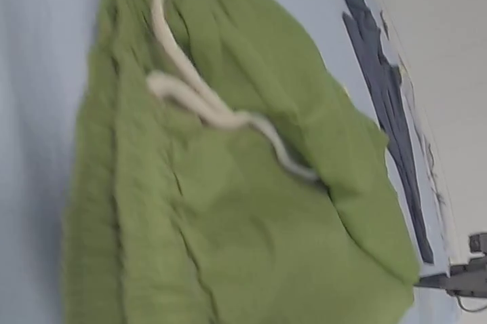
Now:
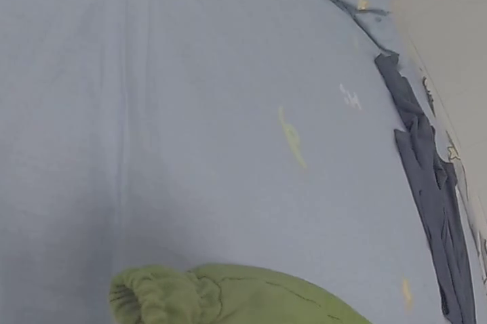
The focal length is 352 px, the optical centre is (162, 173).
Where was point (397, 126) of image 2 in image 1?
[346, 11]
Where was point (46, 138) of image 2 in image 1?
out of view
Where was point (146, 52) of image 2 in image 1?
out of view
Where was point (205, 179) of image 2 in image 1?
out of view
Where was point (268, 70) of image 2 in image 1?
out of view
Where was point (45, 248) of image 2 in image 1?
out of view
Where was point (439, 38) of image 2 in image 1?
out of view
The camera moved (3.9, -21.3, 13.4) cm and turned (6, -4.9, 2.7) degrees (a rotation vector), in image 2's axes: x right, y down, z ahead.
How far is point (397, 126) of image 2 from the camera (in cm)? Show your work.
In image 1: (346, 11)
Lens distortion: too large to triangulate
Depth ~ 53.4 cm
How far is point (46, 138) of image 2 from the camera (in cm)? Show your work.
In image 1: out of view, so can't triangulate
Depth ~ 14.3 cm
